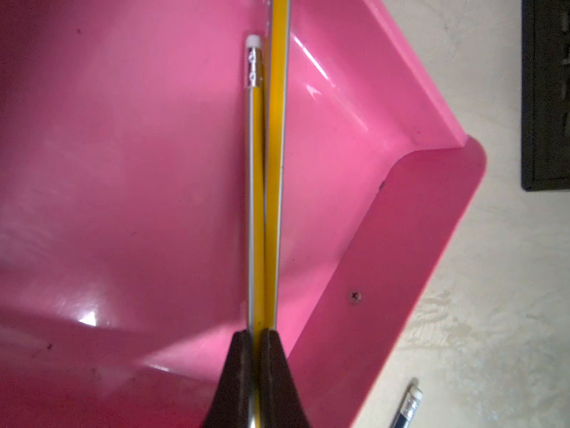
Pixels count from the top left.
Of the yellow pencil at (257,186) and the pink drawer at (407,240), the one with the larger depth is the pink drawer.
